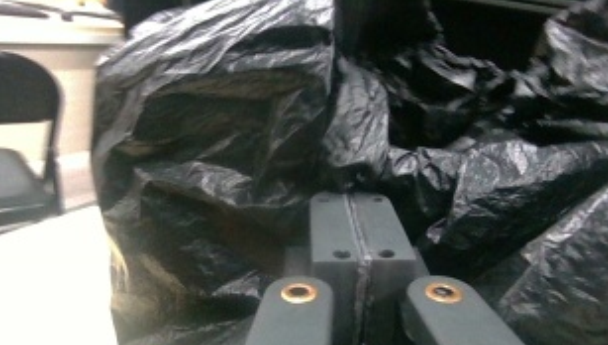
The image puts the surface at (x=500, y=10) at a depth of 1122 mm.
By my estimate, the surface at (x=274, y=187) is 121 mm from the camera.
The distance from the camera to the surface at (x=90, y=286) is 438 mm.
The image puts the surface at (x=125, y=171) at a depth of 127 mm.
By my estimate, the surface at (x=64, y=44) is 1588 mm from the camera.
The estimated distance from the surface at (x=274, y=187) to the surface at (x=90, y=286) is 399 mm.
Measured from the camera, the surface at (x=311, y=121) is 125 mm away.
